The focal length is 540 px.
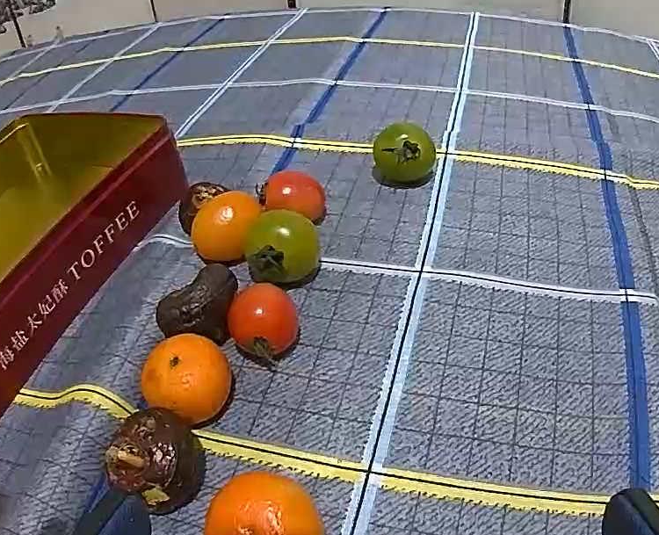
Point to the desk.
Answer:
(556, 355)

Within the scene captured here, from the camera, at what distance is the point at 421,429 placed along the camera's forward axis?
204 mm

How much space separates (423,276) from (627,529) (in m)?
0.188

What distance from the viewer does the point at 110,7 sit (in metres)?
1.233

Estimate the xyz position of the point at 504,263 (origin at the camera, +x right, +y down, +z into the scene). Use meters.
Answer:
(0.089, -0.003, 0.265)

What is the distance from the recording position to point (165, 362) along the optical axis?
0.680 feet

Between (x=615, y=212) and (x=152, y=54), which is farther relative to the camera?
(x=152, y=54)

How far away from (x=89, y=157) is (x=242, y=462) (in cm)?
27.0

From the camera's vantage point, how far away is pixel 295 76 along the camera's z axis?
46.3cm

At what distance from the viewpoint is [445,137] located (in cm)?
35.7

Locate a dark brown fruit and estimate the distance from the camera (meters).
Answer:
[153,462], 0.180 meters

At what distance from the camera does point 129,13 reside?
1.237 m

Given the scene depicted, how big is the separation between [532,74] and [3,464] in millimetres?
482

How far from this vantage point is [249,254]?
25.7cm

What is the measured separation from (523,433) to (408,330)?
71mm

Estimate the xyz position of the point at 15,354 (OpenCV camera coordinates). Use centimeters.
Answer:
(-16.0, 3.9, 23.7)

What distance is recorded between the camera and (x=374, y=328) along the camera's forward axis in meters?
0.245

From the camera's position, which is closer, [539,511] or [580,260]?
[539,511]

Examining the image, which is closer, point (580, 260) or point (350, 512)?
point (350, 512)
